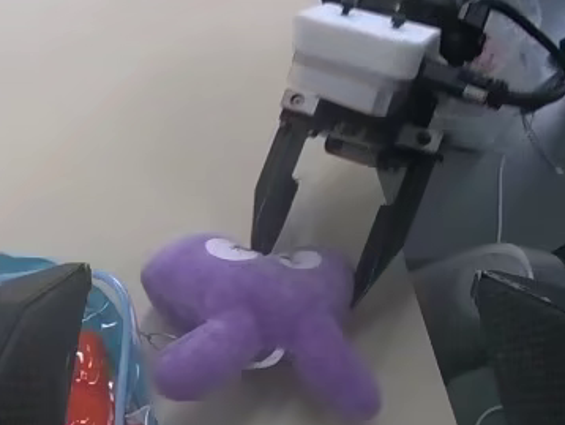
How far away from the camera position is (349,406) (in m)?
0.239

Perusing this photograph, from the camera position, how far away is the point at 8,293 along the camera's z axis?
79 mm

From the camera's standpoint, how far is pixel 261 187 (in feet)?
0.925

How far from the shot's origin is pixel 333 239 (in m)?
0.306

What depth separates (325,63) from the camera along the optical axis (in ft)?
0.802

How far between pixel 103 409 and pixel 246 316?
2.54 inches

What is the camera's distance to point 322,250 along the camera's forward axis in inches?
11.22

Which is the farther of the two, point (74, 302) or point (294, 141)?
point (294, 141)

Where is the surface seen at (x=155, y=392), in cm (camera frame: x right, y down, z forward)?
(-5.1, 7.3, 24.2)

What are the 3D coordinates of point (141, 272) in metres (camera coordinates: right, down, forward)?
(-0.061, 0.026, 0.263)

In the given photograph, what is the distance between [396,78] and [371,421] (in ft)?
0.443

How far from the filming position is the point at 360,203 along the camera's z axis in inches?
12.78

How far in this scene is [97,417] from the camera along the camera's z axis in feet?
0.722

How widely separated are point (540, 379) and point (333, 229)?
0.749ft

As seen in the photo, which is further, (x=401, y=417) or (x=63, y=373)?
(x=401, y=417)

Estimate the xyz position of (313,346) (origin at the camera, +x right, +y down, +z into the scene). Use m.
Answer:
(0.012, 0.052, 0.239)

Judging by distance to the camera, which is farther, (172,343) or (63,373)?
(172,343)

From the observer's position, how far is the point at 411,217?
0.901ft

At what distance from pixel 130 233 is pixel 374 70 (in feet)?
0.448

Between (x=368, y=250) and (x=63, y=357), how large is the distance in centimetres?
20.2

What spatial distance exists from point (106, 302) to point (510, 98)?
0.191m
